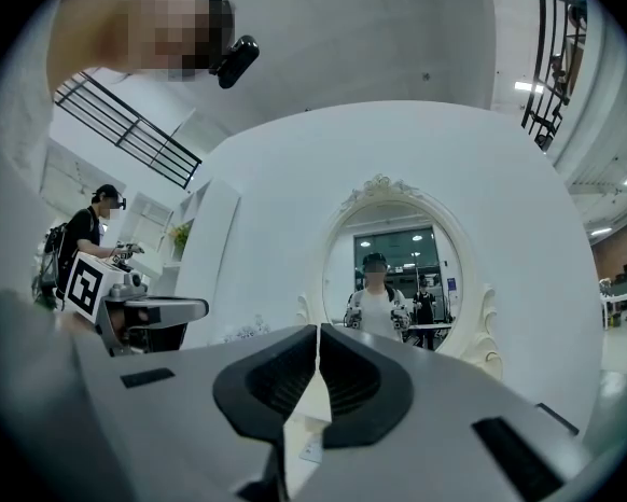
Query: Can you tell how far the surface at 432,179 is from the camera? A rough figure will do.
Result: 48 cm.
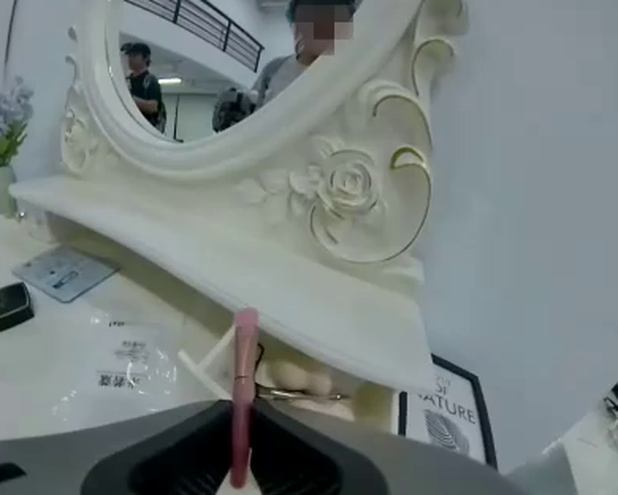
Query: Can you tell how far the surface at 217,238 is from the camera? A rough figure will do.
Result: 27 cm.
